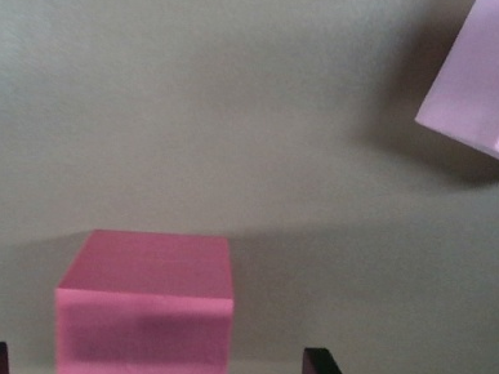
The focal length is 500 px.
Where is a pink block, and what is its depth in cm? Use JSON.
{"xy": [145, 298], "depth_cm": 16.6}
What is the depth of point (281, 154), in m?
0.212
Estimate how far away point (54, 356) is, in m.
0.239
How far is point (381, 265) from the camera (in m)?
0.224
